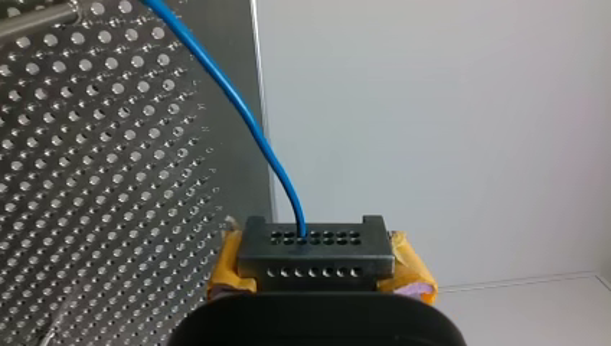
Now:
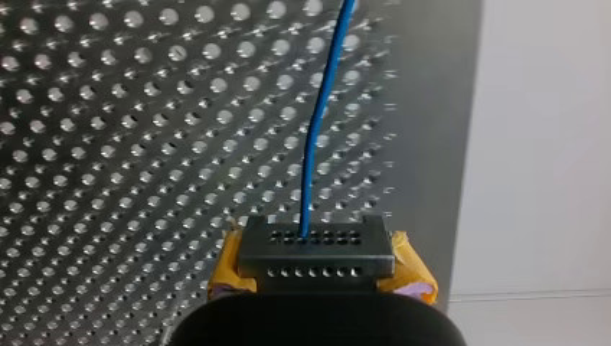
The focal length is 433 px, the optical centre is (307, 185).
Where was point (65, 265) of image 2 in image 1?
out of view
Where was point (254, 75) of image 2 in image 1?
[99, 108]
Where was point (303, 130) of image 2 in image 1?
[142, 147]
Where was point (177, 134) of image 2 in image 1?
[46, 153]
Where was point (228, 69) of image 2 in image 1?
[79, 105]
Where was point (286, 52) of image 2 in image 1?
[120, 92]
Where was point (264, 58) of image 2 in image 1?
[105, 96]
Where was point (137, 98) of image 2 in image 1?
[12, 127]
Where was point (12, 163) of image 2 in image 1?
out of view
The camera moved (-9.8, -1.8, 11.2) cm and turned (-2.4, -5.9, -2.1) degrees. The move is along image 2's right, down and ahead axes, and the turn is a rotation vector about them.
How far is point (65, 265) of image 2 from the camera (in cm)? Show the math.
Match in image 1: out of view, so can't triangulate
Depth by eye ≈ 33.6 cm
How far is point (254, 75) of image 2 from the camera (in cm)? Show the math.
Match in image 1: (99, 108)
Lens distortion: small
Corrected for the turn = (99, 108) rotated by (2.4, 5.9, 2.1) degrees = (153, 86)
Shift in x = 153 - 254 = -101 px
Pixels from centre = 153 - 307 = -154 px
Depth = (focal length · move right - pixels from centre · move ahead) / shift = (433 · (-9.8) - (-154) · 11.2) / (-101) = (-4243.4 - (-1724.8)) / (-101) = -2518.6 / (-101) = 24.9 cm
